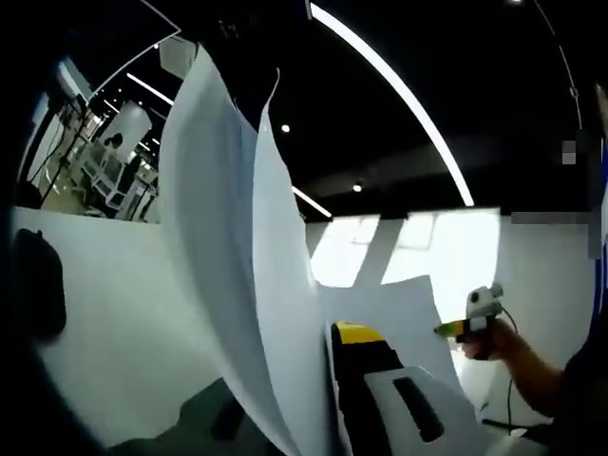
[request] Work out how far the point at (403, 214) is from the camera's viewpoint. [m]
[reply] Approx. 3.601 m
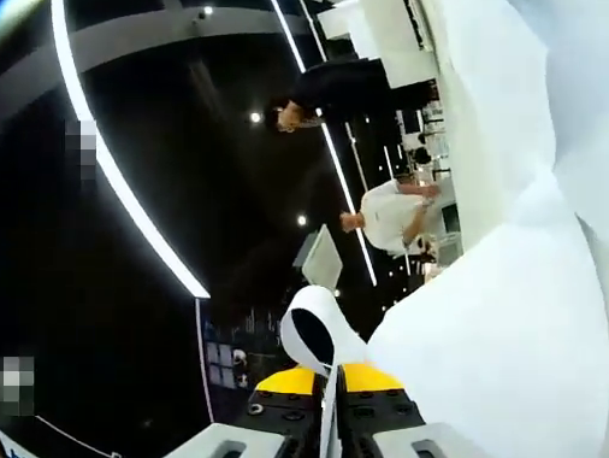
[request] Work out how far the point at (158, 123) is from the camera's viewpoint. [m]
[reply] Approx. 1.943 m
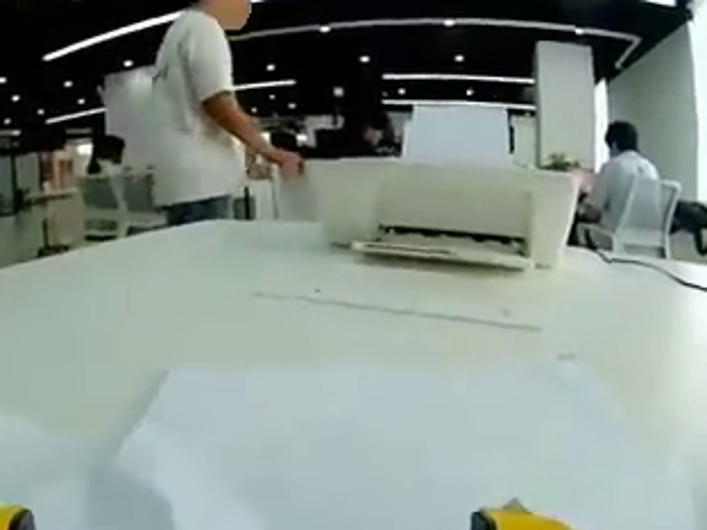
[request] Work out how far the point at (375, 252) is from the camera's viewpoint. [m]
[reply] Approx. 0.669 m
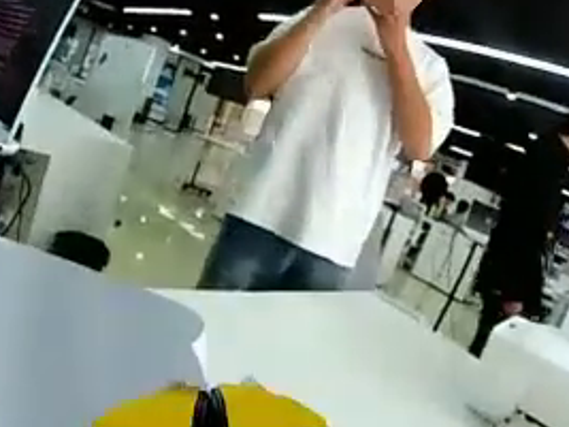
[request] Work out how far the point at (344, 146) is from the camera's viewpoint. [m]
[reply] Approx. 0.997 m
